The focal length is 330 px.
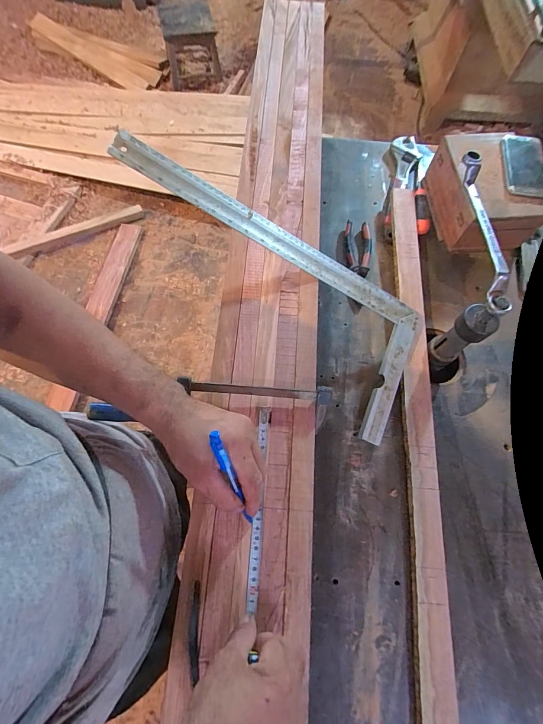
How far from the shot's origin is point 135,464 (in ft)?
1.21

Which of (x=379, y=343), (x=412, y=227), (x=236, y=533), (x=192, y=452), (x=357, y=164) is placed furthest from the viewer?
(x=357, y=164)

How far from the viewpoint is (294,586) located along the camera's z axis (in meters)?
0.36

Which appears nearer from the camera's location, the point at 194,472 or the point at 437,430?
the point at 194,472

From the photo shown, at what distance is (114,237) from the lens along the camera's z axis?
157.8 centimetres

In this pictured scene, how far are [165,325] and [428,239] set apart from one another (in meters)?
1.10

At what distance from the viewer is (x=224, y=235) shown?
1.60 meters

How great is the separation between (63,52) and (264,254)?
241.1 cm

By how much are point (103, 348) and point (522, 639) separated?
619mm

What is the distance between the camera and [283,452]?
412 mm

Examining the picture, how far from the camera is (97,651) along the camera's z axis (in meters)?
0.27

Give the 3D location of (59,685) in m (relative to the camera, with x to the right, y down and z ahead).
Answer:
(-0.145, 0.222, 0.228)

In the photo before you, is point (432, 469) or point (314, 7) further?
point (314, 7)

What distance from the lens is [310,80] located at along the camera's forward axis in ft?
2.22

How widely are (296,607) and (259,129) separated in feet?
2.43

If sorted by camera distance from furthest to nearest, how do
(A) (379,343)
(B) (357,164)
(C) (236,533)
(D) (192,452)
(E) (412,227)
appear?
1. (B) (357,164)
2. (E) (412,227)
3. (A) (379,343)
4. (C) (236,533)
5. (D) (192,452)

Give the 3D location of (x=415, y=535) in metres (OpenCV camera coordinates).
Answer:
(0.200, 0.241, 0.461)

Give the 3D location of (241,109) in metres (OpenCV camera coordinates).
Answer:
(-0.155, -1.285, 1.687)

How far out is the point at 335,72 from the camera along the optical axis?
7.017 ft

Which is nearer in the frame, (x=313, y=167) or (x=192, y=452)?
(x=192, y=452)

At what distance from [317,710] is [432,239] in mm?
764

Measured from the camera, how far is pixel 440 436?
0.53m

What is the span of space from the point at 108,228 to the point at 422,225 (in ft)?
4.81
